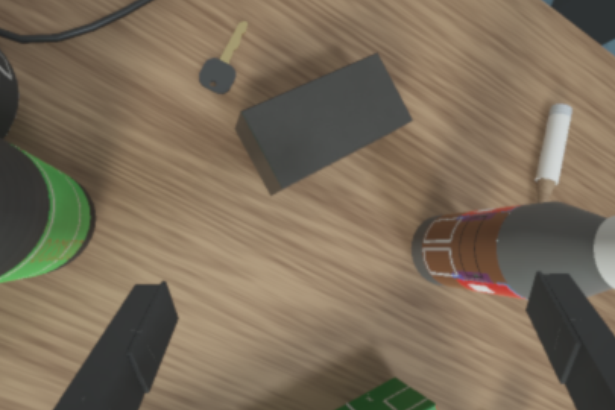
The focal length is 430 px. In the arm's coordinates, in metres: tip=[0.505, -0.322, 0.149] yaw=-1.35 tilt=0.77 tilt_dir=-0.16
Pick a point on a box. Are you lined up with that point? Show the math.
Box: at (321, 122)
Where the gripper would land, going straight down: (270, 269)
Offset right in the image ≈ 0.023 m
Offset up in the image ≈ 0.082 m
Image right, in the arm's axes = (cos(yaw), sin(yaw)) = (cos(-1.35), sin(-1.35)) = (0.219, -0.976)
Image up, in the arm's axes = (-sin(yaw), cos(yaw)) = (0.976, 0.219)
Move = offset right × image right + offset up × image up = 0.023 × (0.219, -0.976) + 0.082 × (0.976, 0.219) = (0.085, -0.004) m
Goal = tip + move = (0.505, -0.322) + (0.085, -0.004) = (0.590, -0.326) m
Length of the move = √(0.085² + (-0.004)²) = 0.085 m
Lined up (within 0.02 m)? 0.085 ≥ 0.02, so no
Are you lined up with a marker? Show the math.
Marker: at (553, 151)
Where the gripper would land, going straight down: (270, 269)
Offset right in the image ≈ 0.213 m
Offset up in the image ≈ 0.079 m
Image right, in the arm's axes = (cos(yaw), sin(yaw)) = (cos(-1.35), sin(-1.35)) = (0.219, -0.976)
Image up, in the arm's axes = (-sin(yaw), cos(yaw)) = (0.976, 0.219)
Move = offset right × image right + offset up × image up = 0.213 × (0.219, -0.976) + 0.079 × (0.976, 0.219) = (0.124, -0.191) m
Goal = tip + move = (0.505, -0.322) + (0.124, -0.191) = (0.629, -0.513) m
Length of the move = √(0.124² + (-0.191)²) = 0.228 m
Lined up (within 0.02 m)? 0.228 ≥ 0.02, so no
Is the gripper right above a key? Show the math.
Key: at (222, 66)
Where the gripper would land, going straight down: (270, 269)
Offset right in the image ≈ -0.029 m
Offset up in the image ≈ 0.124 m
Image right, in the arm's axes = (cos(yaw), sin(yaw)) = (cos(-1.35), sin(-1.35)) = (0.219, -0.976)
Image up, in the arm's axes = (-sin(yaw), cos(yaw)) = (0.976, 0.219)
Move = offset right × image right + offset up × image up = -0.029 × (0.219, -0.976) + 0.124 × (0.976, 0.219) = (0.115, 0.055) m
Goal = tip + move = (0.505, -0.322) + (0.115, 0.055) = (0.620, -0.267) m
Length of the move = √(0.115² + 0.055²) = 0.127 m
Lined up (within 0.02 m)? 0.127 ≥ 0.02, so no
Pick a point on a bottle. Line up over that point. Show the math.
Bottle: at (548, 246)
Where the gripper would land, going straight down: (270, 269)
Offset right in the image ≈ 0.101 m
Offset up in the image ≈ 0.011 m
Image right, in the arm's axes = (cos(yaw), sin(yaw)) = (cos(-1.35), sin(-1.35)) = (0.219, -0.976)
Image up, in the arm's axes = (-sin(yaw), cos(yaw)) = (0.976, 0.219)
Move = offset right × image right + offset up × image up = 0.101 × (0.219, -0.976) + 0.011 × (0.976, 0.219) = (0.033, -0.096) m
Goal = tip + move = (0.505, -0.322) + (0.033, -0.096) = (0.538, -0.418) m
Length of the move = √(0.033² + (-0.096)²) = 0.102 m
Lined up before moving (within 0.02 m)? 0.102 ≥ 0.02, so no
